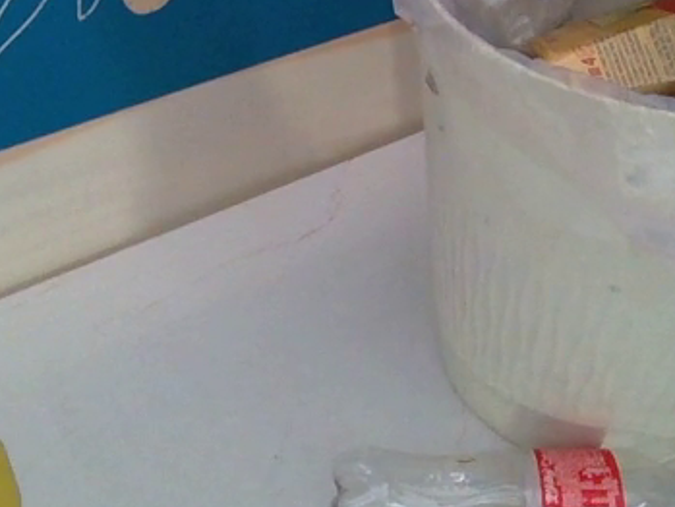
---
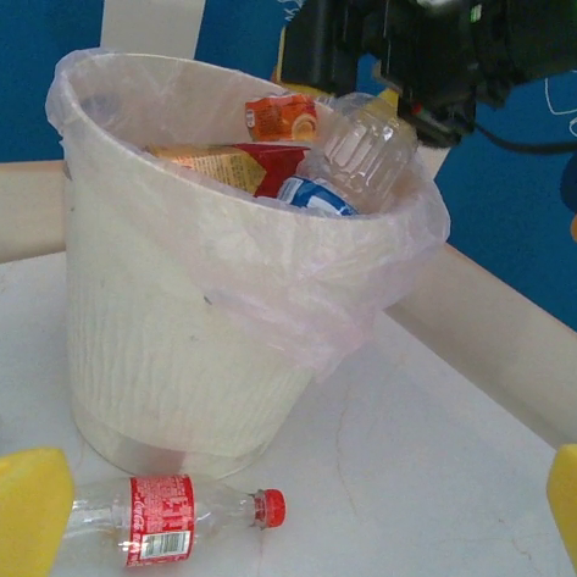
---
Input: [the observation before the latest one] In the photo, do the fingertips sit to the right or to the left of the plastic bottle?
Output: Left.
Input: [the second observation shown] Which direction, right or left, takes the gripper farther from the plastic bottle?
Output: Right.
